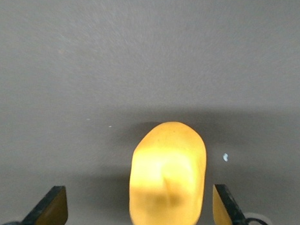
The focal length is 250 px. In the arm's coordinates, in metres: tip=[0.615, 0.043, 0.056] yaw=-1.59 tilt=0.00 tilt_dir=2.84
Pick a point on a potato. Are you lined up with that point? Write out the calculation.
Potato: pixel (168, 181)
Where the gripper would land: (141, 198)
Error right in the image ≈ 0.019 m
Error up in the image ≈ 0.011 m
Image right, in the arm's axes = (cos(yaw), sin(yaw)) = (cos(-1.59), sin(-1.59)) = (-0.019, -1.000)
Image up, in the arm's axes = (-sin(yaw), cos(yaw)) = (1.000, -0.019)
Move = error right × image right + error up × image up = 0.019 × (-0.019, -1.000) + 0.011 × (1.000, -0.019) = (0.011, -0.019) m
Target = tip + move = (0.615, 0.043) + (0.011, -0.019) = (0.626, 0.024) m
Distance to move = √(0.011² + (-0.019)²) = 0.022 m
Lined up (within 0.02 m)? 0.022 ≥ 0.02, so no
